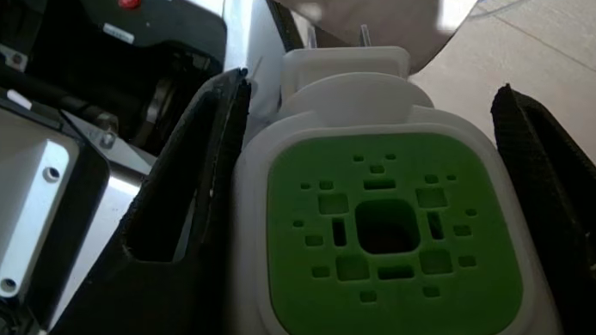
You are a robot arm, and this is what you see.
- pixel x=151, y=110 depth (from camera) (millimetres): 777
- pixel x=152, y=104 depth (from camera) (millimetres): 773
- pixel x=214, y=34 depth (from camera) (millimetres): 719
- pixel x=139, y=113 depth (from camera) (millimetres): 783
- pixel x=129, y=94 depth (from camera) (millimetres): 776
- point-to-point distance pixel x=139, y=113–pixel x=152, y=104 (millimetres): 25
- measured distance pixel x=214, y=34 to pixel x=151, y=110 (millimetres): 144
